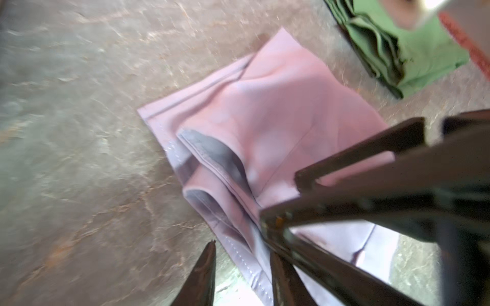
Prompt: If this photo were rotated 360 degrees, which side would the dark green skirt at pixel 414,52 be on, right or left?
Response: right

Prompt: By the rule that equal-sized things look smaller with distance, which of two equal-sized objects at these positions would seem smallest, the dark green skirt at pixel 414,52 or the stitched hem at pixel 248,260?
Response: the dark green skirt

Prompt: Suppose the stitched hem at pixel 248,260 was accidentally set down in the dark green skirt at pixel 414,52's spot. To return it, should it go left or right in this view?
Response: left

